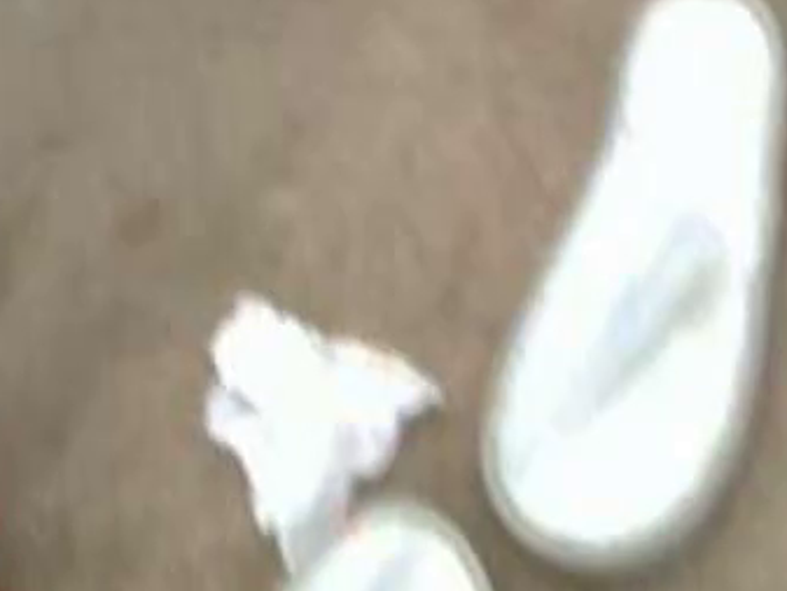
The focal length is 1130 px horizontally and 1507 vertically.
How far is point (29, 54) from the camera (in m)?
0.790
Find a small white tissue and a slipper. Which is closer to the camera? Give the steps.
Small white tissue: at (309, 407), depth: about 55.7 cm
Slipper: at (629, 379), depth: about 49.6 cm
Compare the depths: 49.6 < 55.7
Closer to the camera: slipper
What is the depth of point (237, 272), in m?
0.629
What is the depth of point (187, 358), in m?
0.608
